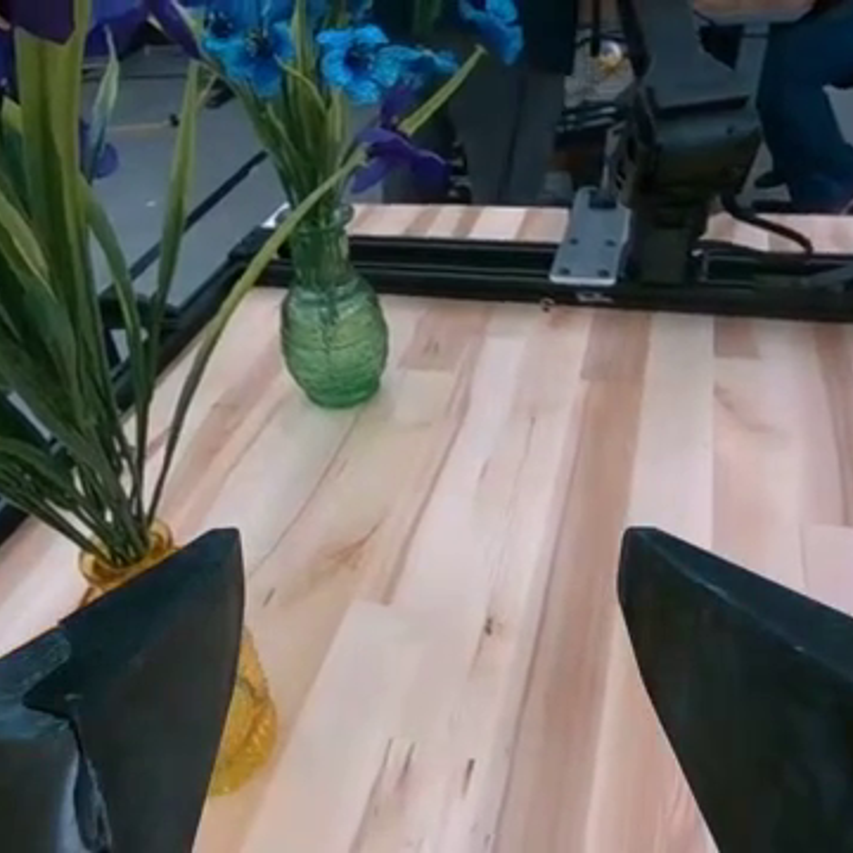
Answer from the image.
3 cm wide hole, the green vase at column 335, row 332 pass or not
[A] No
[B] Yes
A
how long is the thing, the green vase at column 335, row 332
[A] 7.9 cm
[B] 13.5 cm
B
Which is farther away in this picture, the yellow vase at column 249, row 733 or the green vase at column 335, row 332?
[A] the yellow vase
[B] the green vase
B
